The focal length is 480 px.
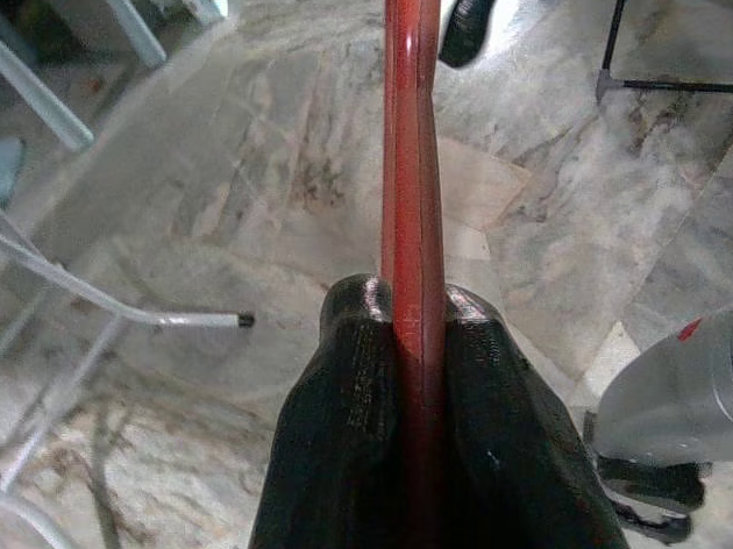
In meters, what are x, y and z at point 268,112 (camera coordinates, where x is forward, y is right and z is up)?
(1.353, -0.279, 0.462)

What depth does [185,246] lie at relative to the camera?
3.690ft

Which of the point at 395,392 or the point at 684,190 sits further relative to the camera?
the point at 684,190

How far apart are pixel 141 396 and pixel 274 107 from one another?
2.792ft

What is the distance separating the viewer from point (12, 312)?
112.3 cm

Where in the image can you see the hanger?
(412, 157)

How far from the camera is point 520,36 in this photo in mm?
1317

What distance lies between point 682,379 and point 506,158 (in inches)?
33.81

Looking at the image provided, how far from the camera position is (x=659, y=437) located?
324 mm

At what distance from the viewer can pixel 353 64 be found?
140.0 centimetres

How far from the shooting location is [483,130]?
1140mm

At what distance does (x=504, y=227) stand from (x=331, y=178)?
432 mm

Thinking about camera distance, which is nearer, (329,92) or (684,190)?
(684,190)

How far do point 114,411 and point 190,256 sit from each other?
364 millimetres

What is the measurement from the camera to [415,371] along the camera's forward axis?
70 mm

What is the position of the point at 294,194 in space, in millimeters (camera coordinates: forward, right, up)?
(1145, -171, 191)

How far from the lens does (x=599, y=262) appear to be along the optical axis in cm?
88.8

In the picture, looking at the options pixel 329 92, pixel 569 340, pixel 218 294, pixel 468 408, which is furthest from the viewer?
pixel 329 92
